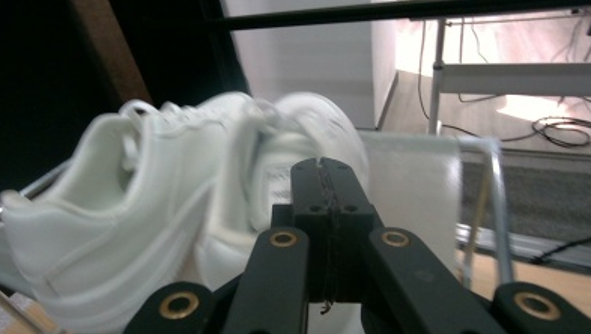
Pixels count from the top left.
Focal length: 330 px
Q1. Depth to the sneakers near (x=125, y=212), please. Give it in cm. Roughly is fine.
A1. 19 cm.

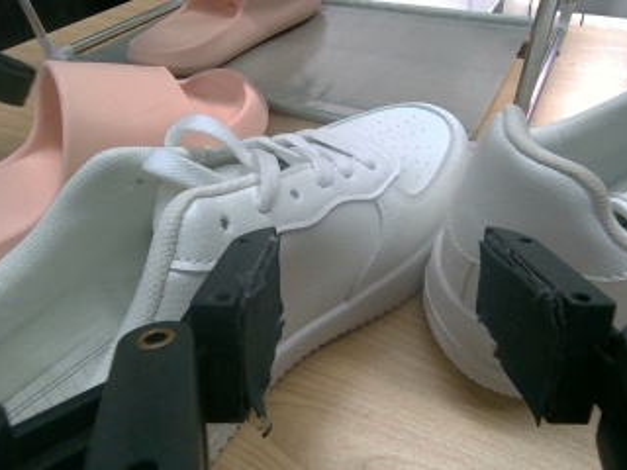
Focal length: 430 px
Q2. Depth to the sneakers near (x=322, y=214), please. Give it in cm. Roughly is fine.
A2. 15 cm.

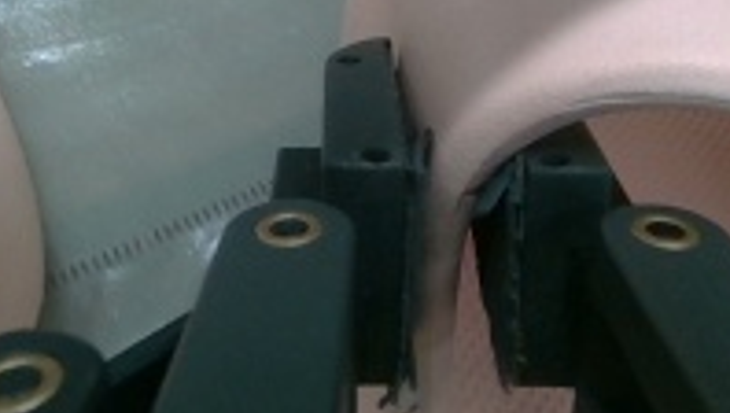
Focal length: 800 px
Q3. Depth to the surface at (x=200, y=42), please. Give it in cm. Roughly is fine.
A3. 19 cm.

